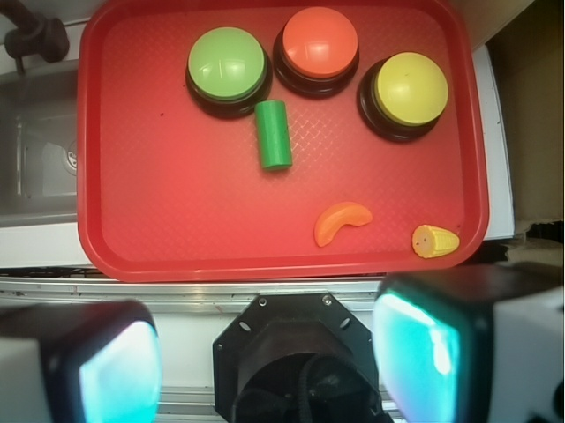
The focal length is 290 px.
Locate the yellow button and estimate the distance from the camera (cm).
(410,88), 26.6 centimetres
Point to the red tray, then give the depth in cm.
(177,211), 29.1 centimetres
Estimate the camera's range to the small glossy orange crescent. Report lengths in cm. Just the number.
28.4
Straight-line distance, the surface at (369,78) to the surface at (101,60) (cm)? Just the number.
27.8
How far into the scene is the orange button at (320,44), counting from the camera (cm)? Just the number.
26.5
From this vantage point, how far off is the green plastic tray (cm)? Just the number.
Green plastic tray not found.
